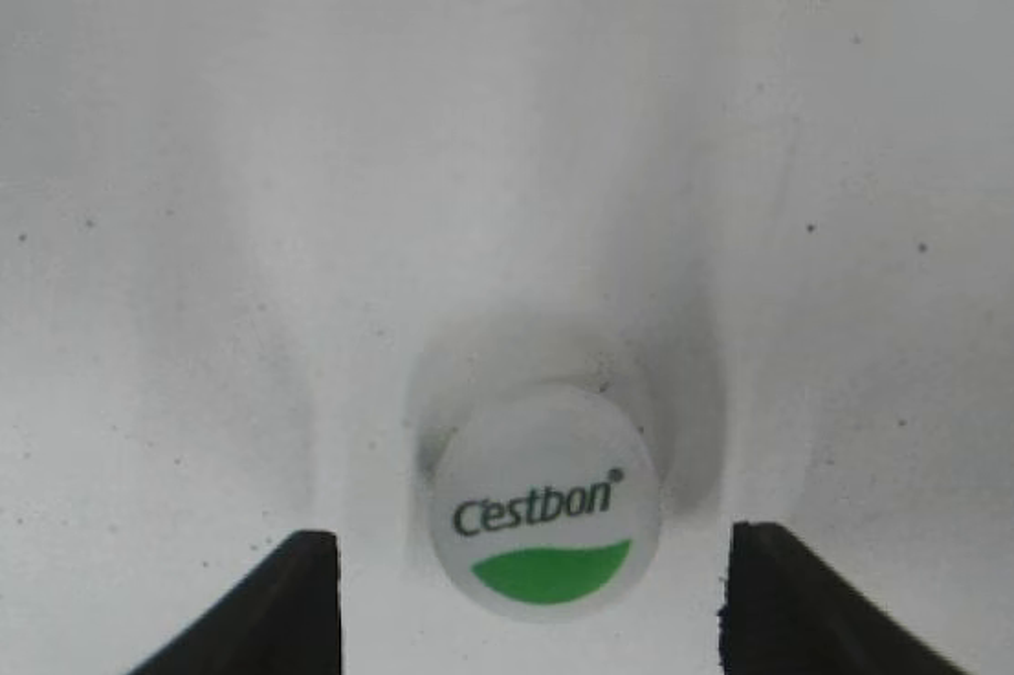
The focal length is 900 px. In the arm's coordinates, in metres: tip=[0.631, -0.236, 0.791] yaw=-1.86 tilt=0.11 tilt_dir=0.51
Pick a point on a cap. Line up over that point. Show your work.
Cap: pixel (543, 501)
Where the gripper would land: (536, 595)
Offset right in the image ≈ 0.002 m
Offset up in the image ≈ 0.015 m
Image right, in the arm's axes = (cos(yaw), sin(yaw)) = (cos(-1.86), sin(-1.86)) = (-0.285, -0.958)
Image up, in the arm's axes = (-sin(yaw), cos(yaw)) = (0.958, -0.285)
Move = offset right × image right + offset up × image up = 0.002 × (-0.285, -0.958) + 0.015 × (0.958, -0.285) = (0.014, -0.006) m
Goal = tip + move = (0.631, -0.236) + (0.014, -0.006) = (0.645, -0.242) m
Length of the move = √(0.014² + (-0.006)²) = 0.015 m
Lined up before moving (within 0.02 m)? 0.015 < 0.02, so yes
